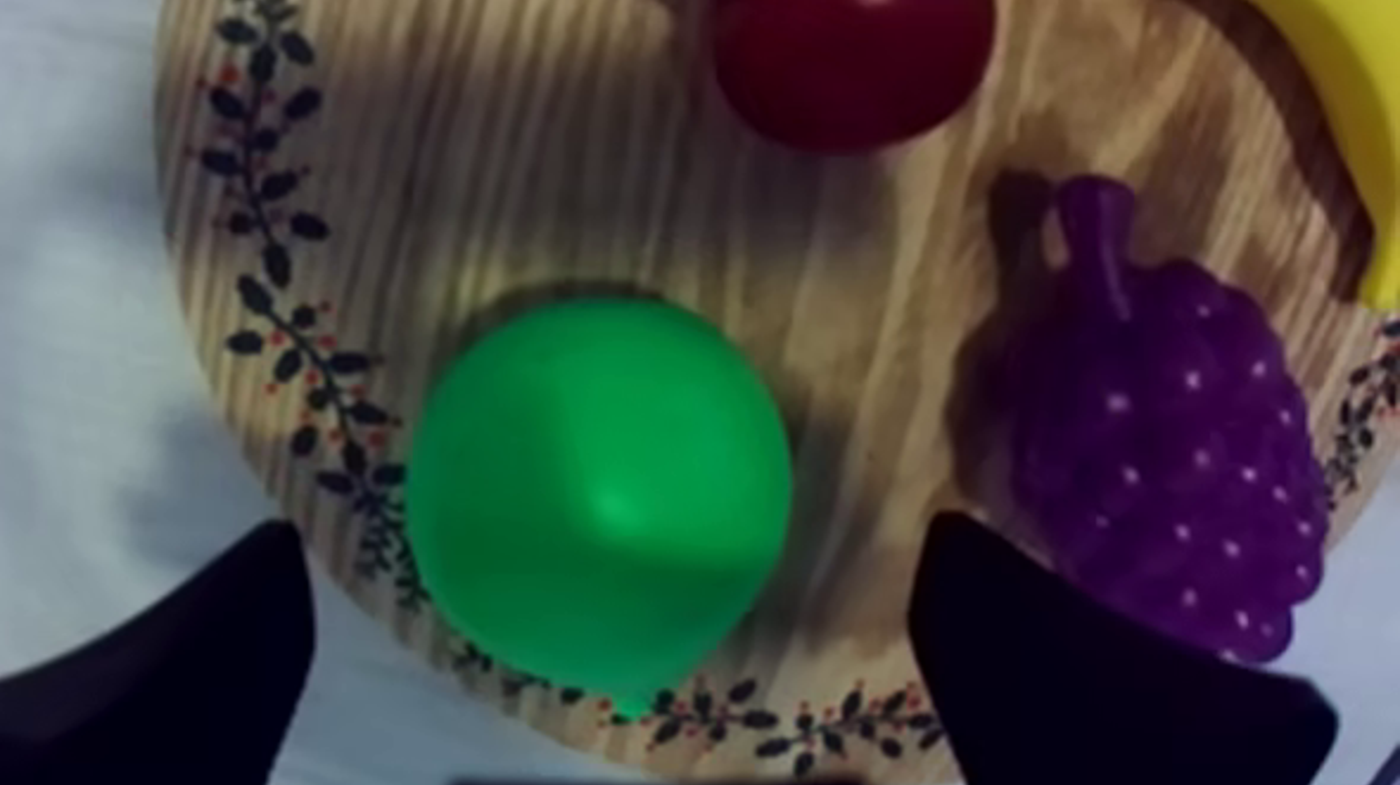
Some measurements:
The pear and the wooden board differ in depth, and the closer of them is the pear.
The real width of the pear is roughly 6.5 cm.
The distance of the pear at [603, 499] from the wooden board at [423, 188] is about 7.4 cm.
